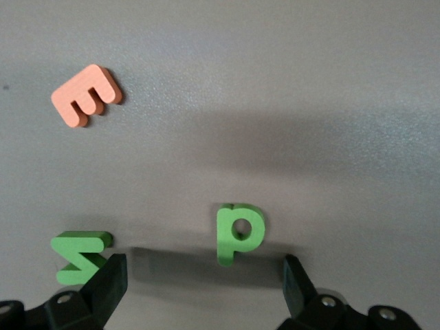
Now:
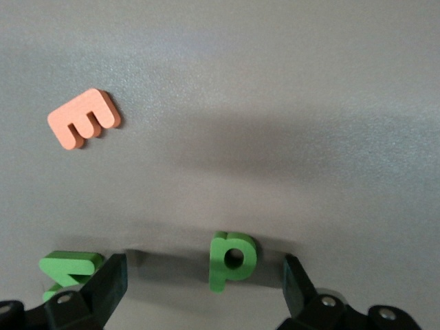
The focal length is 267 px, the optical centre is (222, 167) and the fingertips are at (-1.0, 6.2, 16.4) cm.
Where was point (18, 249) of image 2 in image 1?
[31, 231]
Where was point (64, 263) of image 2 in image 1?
[75, 242]
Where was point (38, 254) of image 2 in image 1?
[50, 234]
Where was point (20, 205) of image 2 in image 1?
[31, 187]
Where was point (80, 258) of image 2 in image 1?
[89, 236]
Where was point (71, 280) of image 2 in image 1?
[82, 259]
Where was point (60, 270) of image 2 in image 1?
[71, 249]
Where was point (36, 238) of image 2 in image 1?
[48, 219]
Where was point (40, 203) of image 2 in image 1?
[49, 184]
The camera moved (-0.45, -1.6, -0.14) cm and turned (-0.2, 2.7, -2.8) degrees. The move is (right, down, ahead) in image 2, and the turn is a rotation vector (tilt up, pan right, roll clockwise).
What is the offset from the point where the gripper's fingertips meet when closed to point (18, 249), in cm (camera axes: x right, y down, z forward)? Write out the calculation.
Same point in image 1: (31, 231)
Lens distortion: small
With the camera's turn undone = (31, 231) rotated by (0.2, -2.7, 2.8) degrees = (8, 222)
Disparity in y = 222 - 249 = -27 px
Pixels from centre = 222 - 167 = 55 px
Depth = (focal length * move down - pixels from centre * move ahead) / disparity = (267 * (-1.6) - 55 * (-0.14)) / (-27) = (-427.2 - (-7.7)) / (-27) = -419.5 / (-27) = 15.5 cm
Right of the camera ≈ -12.0 cm
Down from the camera ≈ 4.8 cm
Offset = (right, down, depth) - fingertips = (-12.0, 4.8, 15.5) - (-1.0, 6.2, 16.4) = (-11.0, -1.4, -0.9) cm
Between the fingers? no
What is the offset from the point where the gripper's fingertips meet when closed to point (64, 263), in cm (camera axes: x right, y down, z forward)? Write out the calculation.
Same point in image 1: (75, 242)
Lens distortion: small
With the camera's turn undone = (75, 242) rotated by (0.2, -2.7, 2.8) degrees = (55, 235)
Disparity in y = 235 - 263 = -28 px
Pixels from centre = 235 - 167 = 68 px
Depth = (focal length * move down - pixels from centre * move ahead) / disparity = (267 * (-1.6) - 68 * (-0.14)) / (-28) = (-427.2 - (-9.52)) / (-28) = -417.68 / (-28) = 14.9 cm
Right of the camera = (x - centre x) * depth / focal length = (64 - 222) * 14.9 / 267 = -8.8 cm
Down from the camera = (y - centre y) * depth / focal length = (263 - 167) * 14.9 / 267 = 5.4 cm
Offset = (right, down, depth) - fingertips = (-8.8, 5.4, 14.9) - (-1.0, 6.2, 16.4) = (-7.8, -0.8, -1.5) cm
Between the fingers? no
